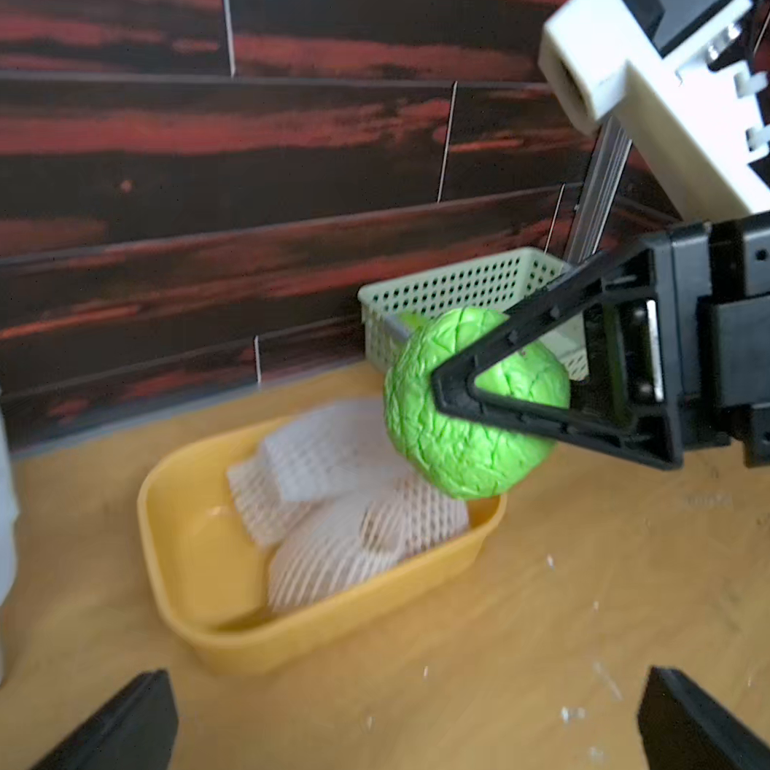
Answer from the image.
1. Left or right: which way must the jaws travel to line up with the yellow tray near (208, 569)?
left
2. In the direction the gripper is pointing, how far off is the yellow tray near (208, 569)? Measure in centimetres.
21.1
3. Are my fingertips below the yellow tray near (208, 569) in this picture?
yes
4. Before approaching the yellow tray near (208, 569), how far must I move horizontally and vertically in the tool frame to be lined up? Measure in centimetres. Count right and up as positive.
[-13.8, -16.6]
